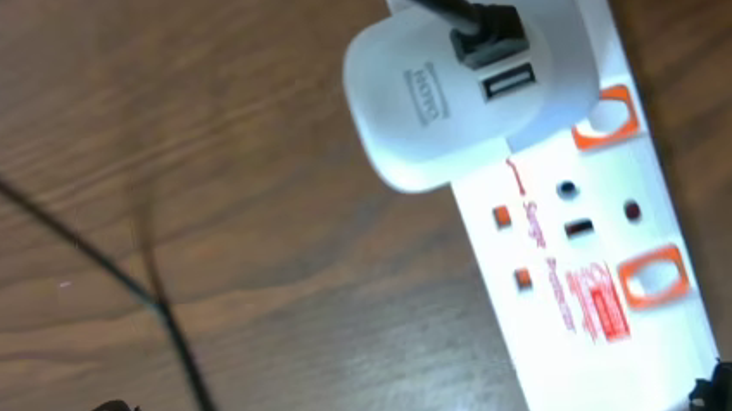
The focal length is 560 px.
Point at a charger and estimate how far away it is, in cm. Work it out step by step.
Location: (461, 97)
Endpoints: (356, 125), (584, 30)
Apparent size = √((584 - 356)² + (125 - 30)²) = 247 px
Physical size ≈ 6.7 cm
Distance = focal length · physical size / apparent size = 560 · 6.7 / 247 = 15.2 cm
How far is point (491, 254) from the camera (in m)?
0.190
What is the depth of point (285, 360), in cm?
24.6
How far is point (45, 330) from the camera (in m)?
0.278
